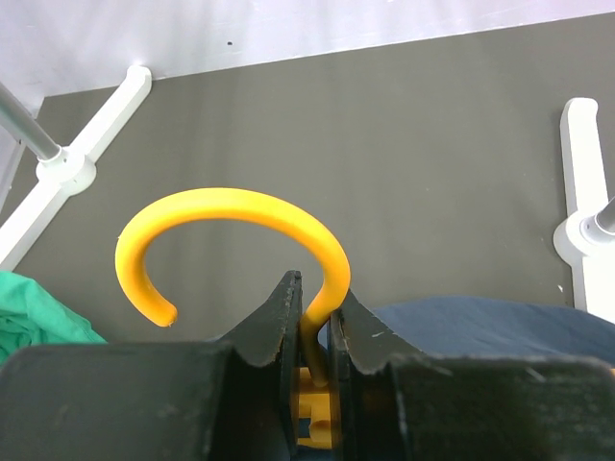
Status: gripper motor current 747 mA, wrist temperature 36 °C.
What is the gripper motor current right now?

747 mA

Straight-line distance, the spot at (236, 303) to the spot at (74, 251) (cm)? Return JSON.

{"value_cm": 19.8}

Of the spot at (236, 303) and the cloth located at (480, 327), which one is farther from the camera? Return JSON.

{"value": "spot at (236, 303)"}

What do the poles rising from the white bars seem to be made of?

Metal, by the look of it

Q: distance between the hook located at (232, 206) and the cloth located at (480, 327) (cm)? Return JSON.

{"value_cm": 28.2}

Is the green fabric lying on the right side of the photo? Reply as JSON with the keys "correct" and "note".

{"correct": false, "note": "The green fabric is on the left side of the photo, not the right."}

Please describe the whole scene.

A black gripper holds a yellow-orange curved hook in front of a plain grey surface. Green fabric lies at the left and dark blue fabric shows behind the gripper toward the right. White bars with grey poles stand on both sides, and a pale wall runs along the top.

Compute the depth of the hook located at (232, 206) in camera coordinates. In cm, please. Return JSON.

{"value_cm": 8.5}

